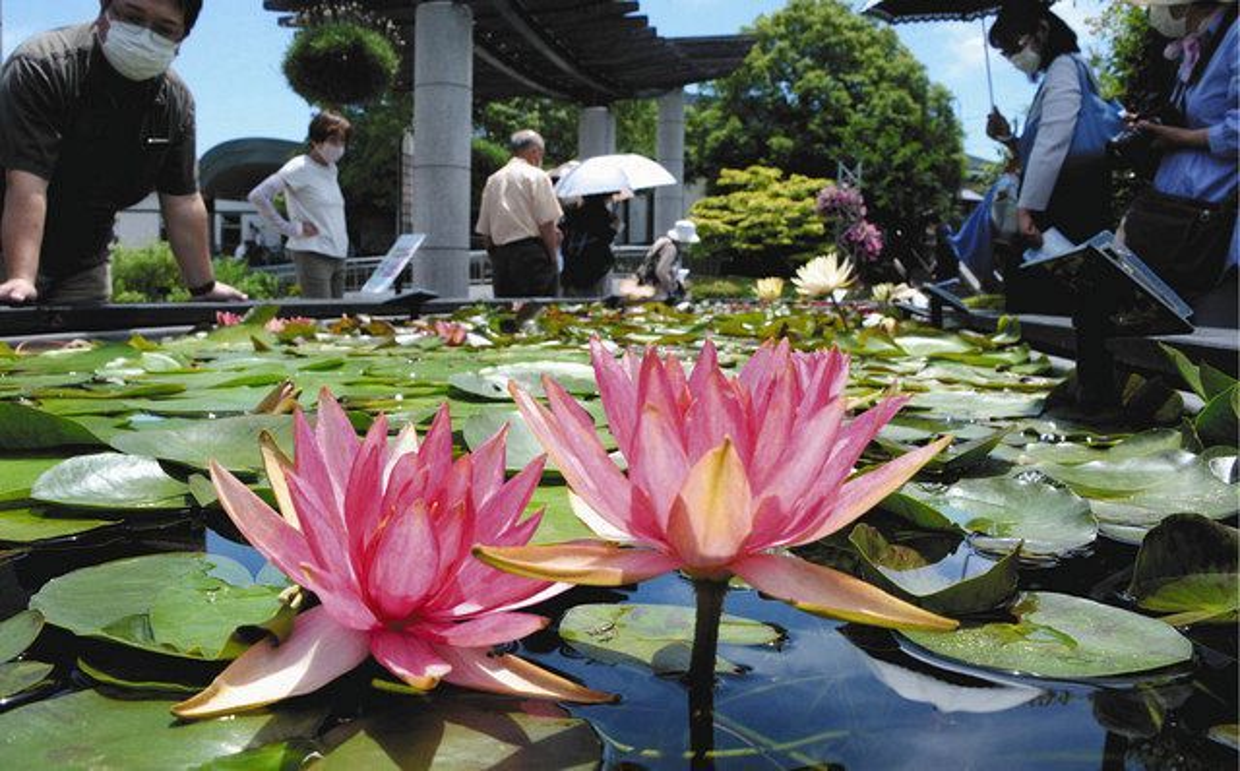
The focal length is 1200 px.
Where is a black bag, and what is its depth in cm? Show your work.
Location: (1180, 237)
Endpoints: (1126, 215), (1225, 256)
Span in pixels = sqrt((1225 - 1126)^2 + (256 - 215)^2) = 107 px
Physical span: about 25.7 cm
Distance = focal length * physical span / span in pixels = 1200 * 25.7 / 107 = 288.2 cm
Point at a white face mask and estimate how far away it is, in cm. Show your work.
Location: (138, 51)
Endpoints: (105, 39), (171, 64)
Span in pixels = sqrt((171 - 105)^2 + (64 - 39)^2) = 71 px
Physical span: about 17.7 cm
Distance = focal length * physical span / span in pixels = 1200 * 17.7 / 71 = 299.2 cm
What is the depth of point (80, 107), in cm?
305.4
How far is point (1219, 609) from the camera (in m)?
1.280
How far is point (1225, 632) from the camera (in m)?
1.286
